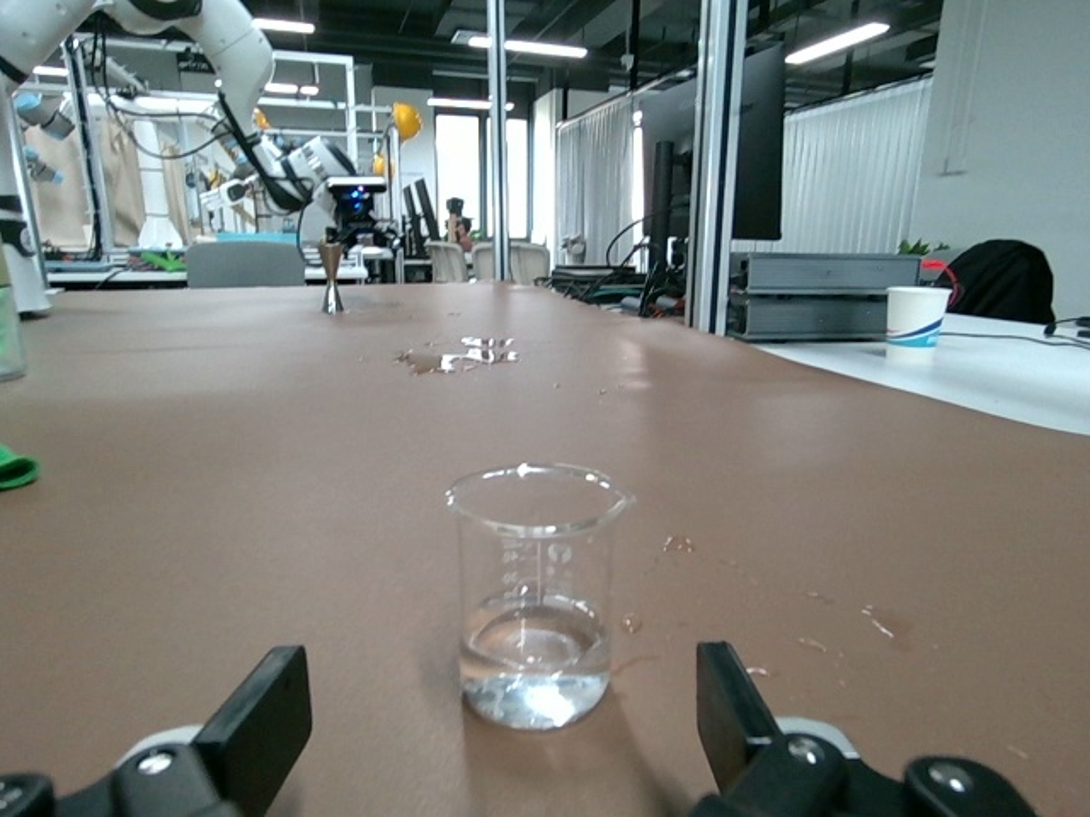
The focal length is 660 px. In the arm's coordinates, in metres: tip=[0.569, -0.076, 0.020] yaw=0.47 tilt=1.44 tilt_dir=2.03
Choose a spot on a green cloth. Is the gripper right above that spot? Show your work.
Green cloth: at (17, 468)
Spot straight below the gripper: (505, 751)
Gap right in the picture ≈ -0.268 m
Gap up in the picture ≈ 0.188 m
Picture right, in the arm's axes = (cos(yaw), sin(yaw)) = (cos(0.47), sin(0.47)) = (0.892, 0.453)
Picture up, in the arm's axes = (-sin(yaw), cos(yaw)) = (-0.453, 0.892)
Move = gap right × picture right + gap up × picture up = -0.268 × (0.892, 0.453) + 0.188 × (-0.453, 0.892) = (-0.324, 0.046) m
Target = tip + move = (0.569, -0.076) + (-0.324, 0.046) = (0.245, -0.030) m
Length of the move = √((-0.324)² + 0.046²) = 0.327 m
Lined up (within 0.02 m)? 0.327 ≥ 0.02, so no
